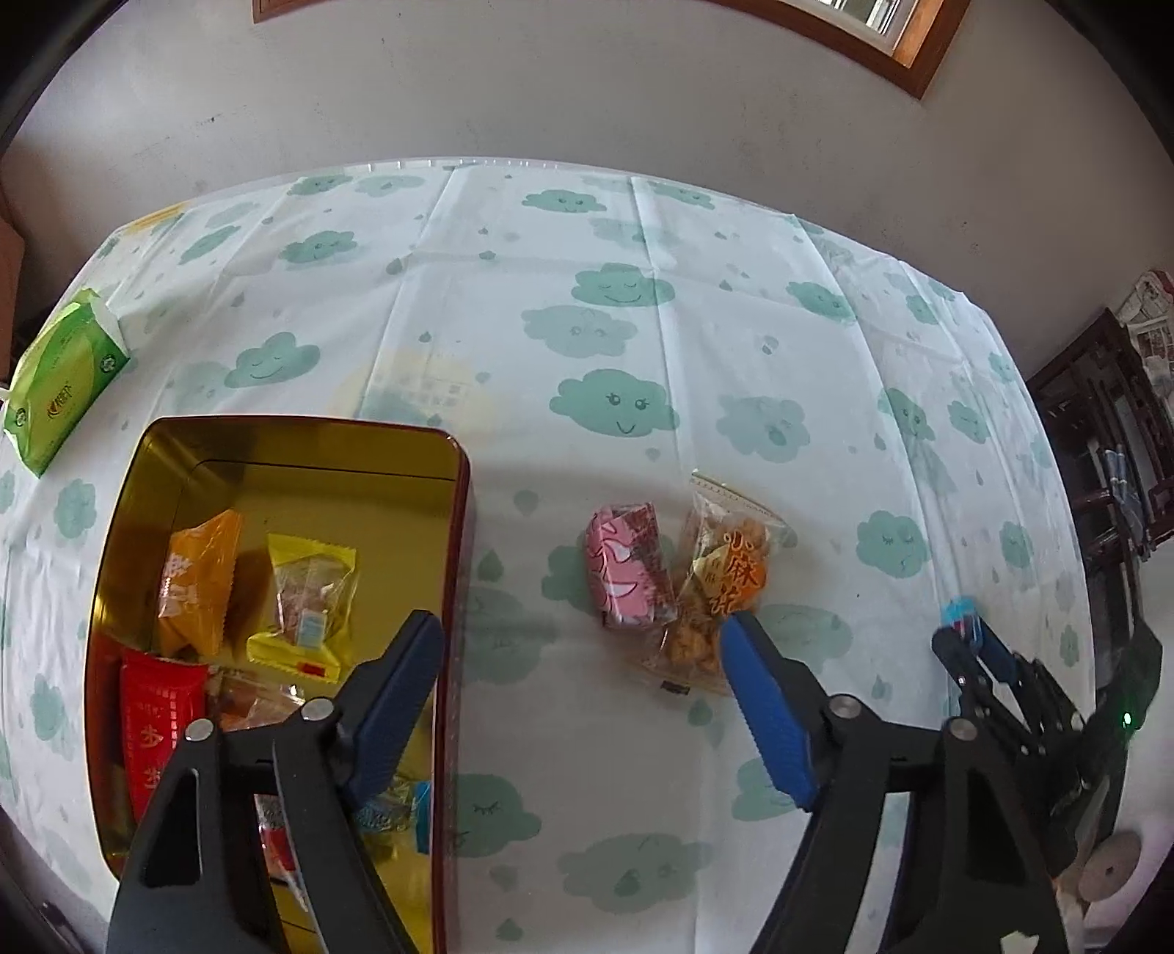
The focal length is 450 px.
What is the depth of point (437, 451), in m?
0.175
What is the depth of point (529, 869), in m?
0.144
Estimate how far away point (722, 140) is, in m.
0.776
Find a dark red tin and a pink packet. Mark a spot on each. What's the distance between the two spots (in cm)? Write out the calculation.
Dark red tin: at (459, 557), depth ~ 15.4 cm
Pink packet: at (630, 565), depth ~ 17.2 cm
Offset across the image ~ 6.2 cm
Depth offset = 17.2 - 15.4 = 1.8 cm
Total distance = sqrt(offset across the image**2 + depth offset**2) = sqrt(6.2**2 + 1.8**2) = 6.5 cm
